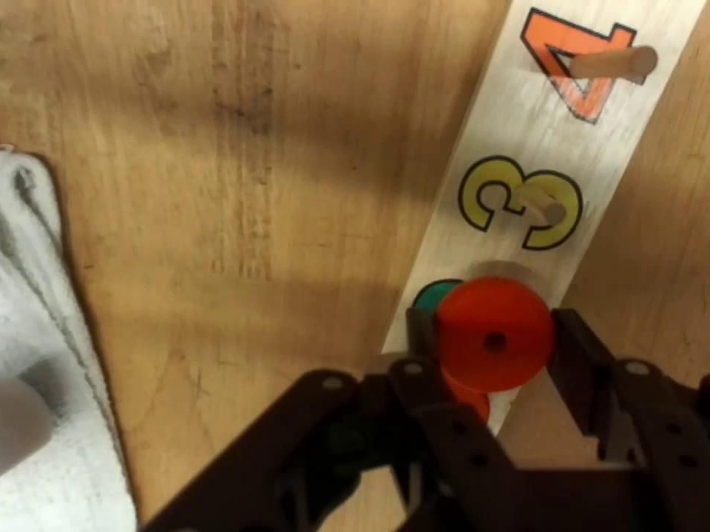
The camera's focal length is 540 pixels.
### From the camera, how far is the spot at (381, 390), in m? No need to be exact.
0.12 meters, roughly.

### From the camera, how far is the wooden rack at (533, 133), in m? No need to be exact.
0.17 meters.

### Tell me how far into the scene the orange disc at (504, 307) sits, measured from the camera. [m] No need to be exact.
Its depth is about 0.16 meters.

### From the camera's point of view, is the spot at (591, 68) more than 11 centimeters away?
Yep

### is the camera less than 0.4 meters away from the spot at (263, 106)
Yep

